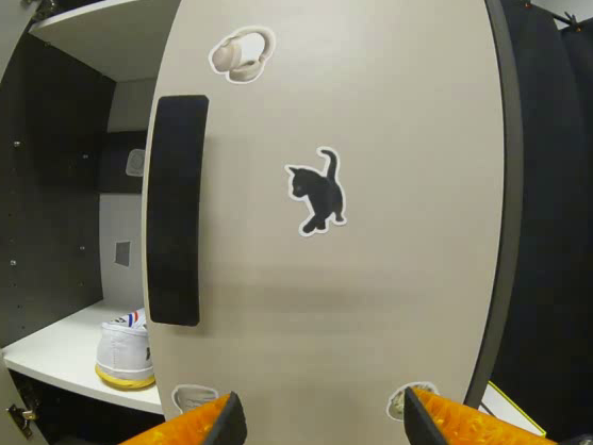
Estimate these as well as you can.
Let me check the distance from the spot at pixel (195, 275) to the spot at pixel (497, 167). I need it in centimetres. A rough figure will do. approx. 22 centimetres
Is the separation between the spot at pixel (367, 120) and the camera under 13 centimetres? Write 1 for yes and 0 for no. 0
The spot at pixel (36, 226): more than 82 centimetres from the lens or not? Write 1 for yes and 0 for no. 0
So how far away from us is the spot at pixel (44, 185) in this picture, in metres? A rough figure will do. approx. 0.39 metres
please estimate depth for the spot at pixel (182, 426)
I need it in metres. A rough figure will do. approx. 0.11 metres
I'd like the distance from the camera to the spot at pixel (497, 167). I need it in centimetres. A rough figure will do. approx. 21 centimetres
